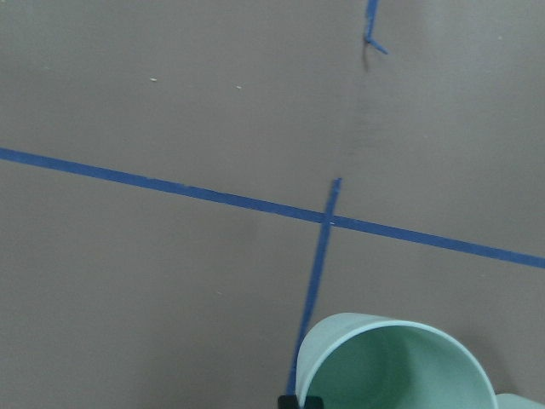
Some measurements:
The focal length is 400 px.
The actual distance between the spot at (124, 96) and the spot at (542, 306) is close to 43 centimeters.
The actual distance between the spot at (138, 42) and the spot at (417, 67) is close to 26 centimeters.
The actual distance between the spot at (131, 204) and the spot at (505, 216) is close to 34 centimeters.
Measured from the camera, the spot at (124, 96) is 35 centimeters away.
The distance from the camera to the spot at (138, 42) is 36 centimeters.
